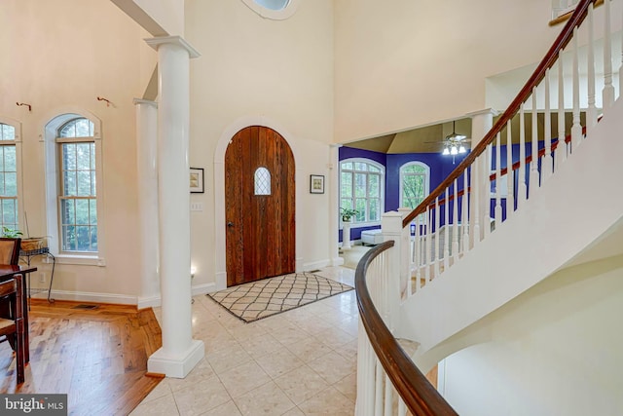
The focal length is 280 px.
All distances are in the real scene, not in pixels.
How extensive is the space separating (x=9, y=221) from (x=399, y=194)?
26.0 ft

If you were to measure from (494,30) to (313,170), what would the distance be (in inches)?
118

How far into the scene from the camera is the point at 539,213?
1.77 metres

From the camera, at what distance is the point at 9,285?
1.92 m

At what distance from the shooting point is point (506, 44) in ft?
9.76

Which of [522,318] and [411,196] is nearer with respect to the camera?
[522,318]

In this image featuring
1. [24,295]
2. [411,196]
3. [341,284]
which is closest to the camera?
[24,295]

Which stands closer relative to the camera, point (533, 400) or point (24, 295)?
point (24, 295)

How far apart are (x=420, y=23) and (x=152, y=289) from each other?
4.82m

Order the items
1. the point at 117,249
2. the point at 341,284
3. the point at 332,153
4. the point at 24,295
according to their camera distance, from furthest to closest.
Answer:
the point at 332,153
the point at 341,284
the point at 117,249
the point at 24,295

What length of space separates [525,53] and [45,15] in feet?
18.2

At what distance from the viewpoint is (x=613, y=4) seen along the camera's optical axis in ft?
7.51

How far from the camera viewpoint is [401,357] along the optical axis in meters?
0.82

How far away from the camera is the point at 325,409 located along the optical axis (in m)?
1.69

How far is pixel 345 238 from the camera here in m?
7.11

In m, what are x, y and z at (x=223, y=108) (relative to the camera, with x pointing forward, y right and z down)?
(3.92, -1.23, -1.39)

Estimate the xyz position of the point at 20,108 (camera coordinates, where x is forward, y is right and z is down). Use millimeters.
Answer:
(3590, -3723, -1272)

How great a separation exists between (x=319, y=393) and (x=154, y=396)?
3.48 feet

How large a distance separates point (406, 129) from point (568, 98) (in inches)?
69.7

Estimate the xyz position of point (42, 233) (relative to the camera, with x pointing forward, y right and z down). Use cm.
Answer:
(359, -345, 32)

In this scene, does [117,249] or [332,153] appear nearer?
[117,249]

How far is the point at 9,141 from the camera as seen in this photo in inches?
144

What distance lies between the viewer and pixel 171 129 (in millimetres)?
2020
